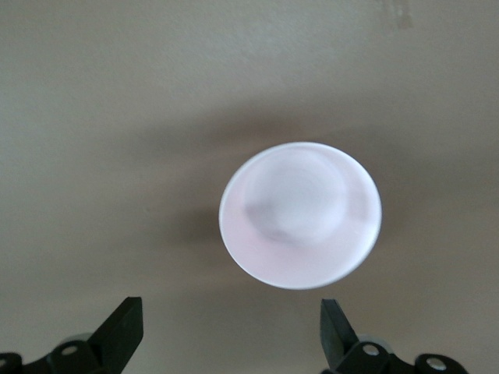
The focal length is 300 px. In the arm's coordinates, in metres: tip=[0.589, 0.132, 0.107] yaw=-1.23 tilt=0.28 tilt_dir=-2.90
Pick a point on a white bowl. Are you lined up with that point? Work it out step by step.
White bowl: pixel (300, 214)
Going straight down, the gripper lands at: (243, 217)
Gap right in the picture ≈ 0.052 m
Gap up in the picture ≈ -0.004 m
Picture right, in the arm's axes = (cos(yaw), sin(yaw)) = (cos(-1.23), sin(-1.23)) = (0.334, -0.942)
Picture up, in the arm's axes = (-sin(yaw), cos(yaw)) = (0.942, 0.334)
Move = gap right × picture right + gap up × picture up = 0.052 × (0.334, -0.942) + (-0.004) × (0.942, 0.334) = (0.014, -0.050) m
Goal = tip + move = (0.589, 0.132) + (0.014, -0.050) = (0.603, 0.082) m
Length of the move = √(0.014² + (-0.050)²) = 0.052 m
Lined up (within 0.02 m)? 0.052 ≥ 0.02, so no
